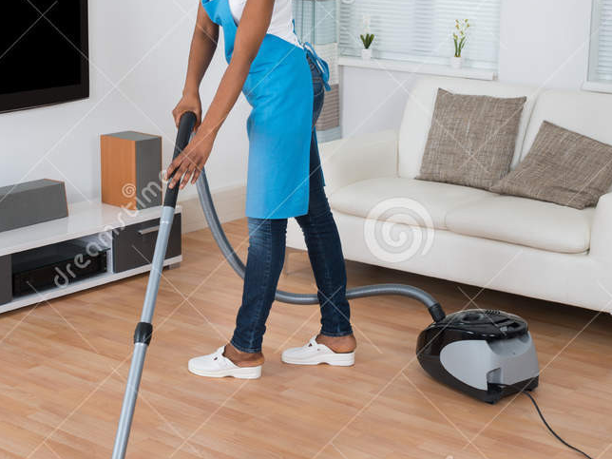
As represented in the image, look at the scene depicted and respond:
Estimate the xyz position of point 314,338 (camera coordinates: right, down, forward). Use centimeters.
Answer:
(3, 36, 382)

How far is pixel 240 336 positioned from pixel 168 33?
2.17 m

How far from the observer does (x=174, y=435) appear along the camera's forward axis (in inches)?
124

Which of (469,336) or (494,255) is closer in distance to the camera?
(469,336)

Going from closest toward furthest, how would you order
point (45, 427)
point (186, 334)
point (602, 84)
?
point (45, 427) → point (186, 334) → point (602, 84)

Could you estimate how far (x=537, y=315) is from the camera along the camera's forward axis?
4253 mm

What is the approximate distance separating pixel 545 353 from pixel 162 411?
1333 millimetres

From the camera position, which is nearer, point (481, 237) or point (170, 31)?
point (481, 237)

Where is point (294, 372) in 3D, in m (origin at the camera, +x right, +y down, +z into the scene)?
(-0.04, 0.45, 3.65)

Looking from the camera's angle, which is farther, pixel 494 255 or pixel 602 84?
pixel 602 84

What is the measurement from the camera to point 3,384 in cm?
350

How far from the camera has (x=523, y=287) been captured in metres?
4.08

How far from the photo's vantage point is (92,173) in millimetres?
4993

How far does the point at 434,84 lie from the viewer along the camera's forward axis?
4916mm

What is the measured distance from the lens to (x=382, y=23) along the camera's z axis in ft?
19.2

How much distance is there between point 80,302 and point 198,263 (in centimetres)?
70

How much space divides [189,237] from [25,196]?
1.11m

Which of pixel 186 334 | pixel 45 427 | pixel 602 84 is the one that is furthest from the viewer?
pixel 602 84

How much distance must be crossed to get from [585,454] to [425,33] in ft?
10.1

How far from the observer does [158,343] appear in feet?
12.7

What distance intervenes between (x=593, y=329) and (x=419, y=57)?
209cm

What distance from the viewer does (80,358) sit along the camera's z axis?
3.74 metres

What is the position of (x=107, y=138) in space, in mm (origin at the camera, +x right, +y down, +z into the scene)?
(-829, -382, 4799)
